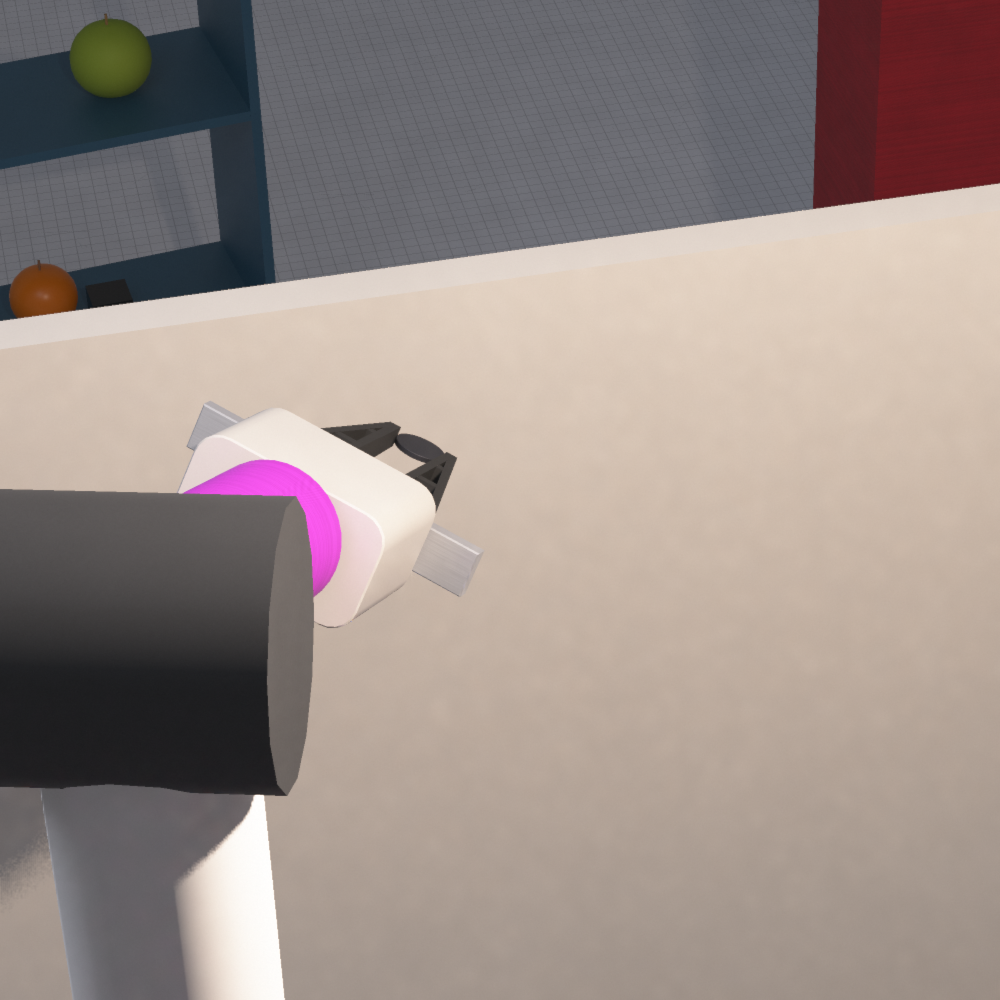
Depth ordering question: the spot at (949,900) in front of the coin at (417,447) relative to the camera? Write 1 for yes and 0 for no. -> 0
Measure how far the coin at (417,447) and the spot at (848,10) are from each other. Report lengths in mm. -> 1186
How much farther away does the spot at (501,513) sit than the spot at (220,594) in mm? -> 690
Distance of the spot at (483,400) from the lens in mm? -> 1259
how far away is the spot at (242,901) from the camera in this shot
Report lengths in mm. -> 654
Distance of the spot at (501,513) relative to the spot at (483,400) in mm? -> 56
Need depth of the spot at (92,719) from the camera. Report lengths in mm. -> 606
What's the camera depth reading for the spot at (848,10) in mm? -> 2220
